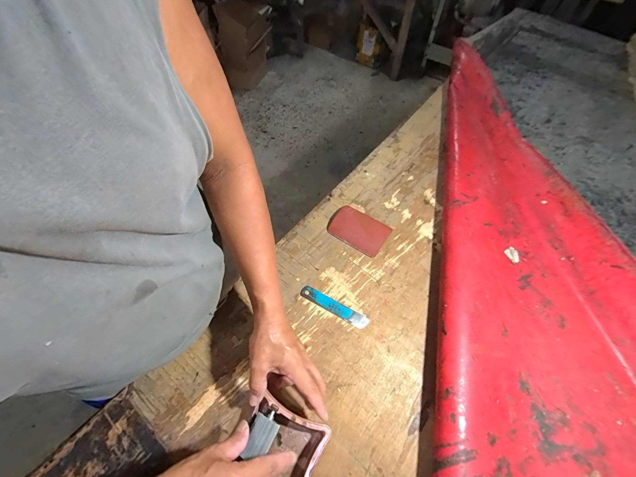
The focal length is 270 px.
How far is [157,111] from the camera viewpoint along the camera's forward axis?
0.622 feet

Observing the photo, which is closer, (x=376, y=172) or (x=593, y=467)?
(x=593, y=467)

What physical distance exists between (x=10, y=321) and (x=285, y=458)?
11.75 inches

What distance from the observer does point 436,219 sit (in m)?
0.616

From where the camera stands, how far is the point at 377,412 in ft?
1.363

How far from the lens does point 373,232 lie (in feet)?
1.913

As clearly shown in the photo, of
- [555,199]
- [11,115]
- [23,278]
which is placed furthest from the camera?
[555,199]

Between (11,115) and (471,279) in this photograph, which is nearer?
(11,115)

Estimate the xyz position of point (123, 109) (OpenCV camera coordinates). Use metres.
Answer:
(-0.119, -0.079, 0.168)

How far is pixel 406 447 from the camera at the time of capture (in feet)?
1.289

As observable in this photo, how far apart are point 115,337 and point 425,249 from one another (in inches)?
20.62

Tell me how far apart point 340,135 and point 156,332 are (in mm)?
1948

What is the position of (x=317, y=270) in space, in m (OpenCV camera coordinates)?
(0.000, 0.063, 0.535)

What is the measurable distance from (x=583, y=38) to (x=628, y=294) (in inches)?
43.59

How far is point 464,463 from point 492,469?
0.143ft

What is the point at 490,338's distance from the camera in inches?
17.59

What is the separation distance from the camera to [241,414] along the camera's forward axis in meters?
0.404

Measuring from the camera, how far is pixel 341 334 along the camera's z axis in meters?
0.476

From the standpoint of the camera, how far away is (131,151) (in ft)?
0.584

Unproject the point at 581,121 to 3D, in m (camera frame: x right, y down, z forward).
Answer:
(0.794, -0.351, 0.827)

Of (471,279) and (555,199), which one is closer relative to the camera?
(471,279)

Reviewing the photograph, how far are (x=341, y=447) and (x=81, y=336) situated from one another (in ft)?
1.178

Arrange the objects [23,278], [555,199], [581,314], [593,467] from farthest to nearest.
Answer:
1. [555,199]
2. [581,314]
3. [593,467]
4. [23,278]
